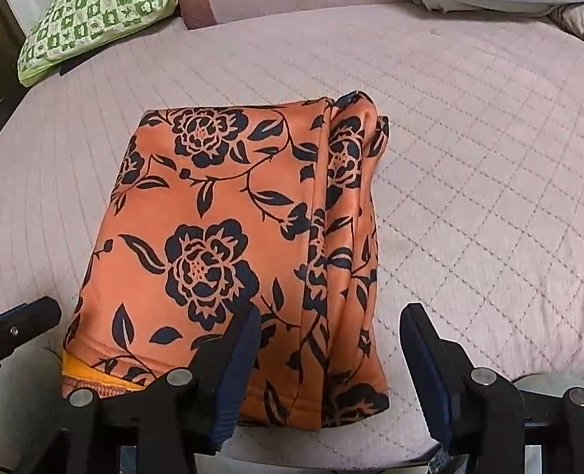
Of the point at [33, 111] and the point at [557, 123], the one in front from the camera's view is the point at [557, 123].
The camera sees the point at [160, 362] at a depth of 20.2 centimeters.
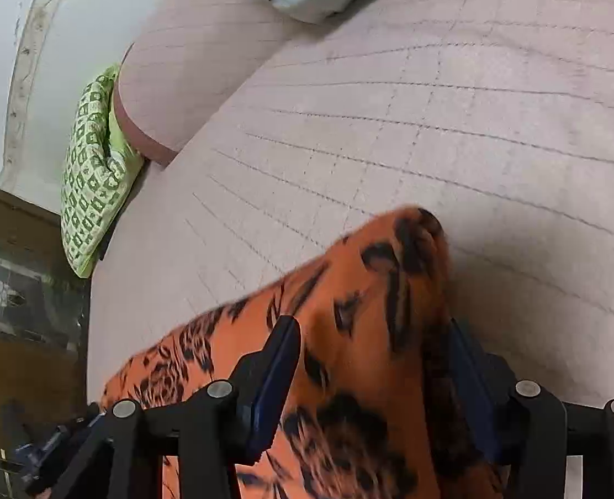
Of the point at [143, 112] and the point at [93, 203], the one in front from the camera's view is the point at [143, 112].
The camera sees the point at [186, 486] at a depth of 5.1 centimeters.
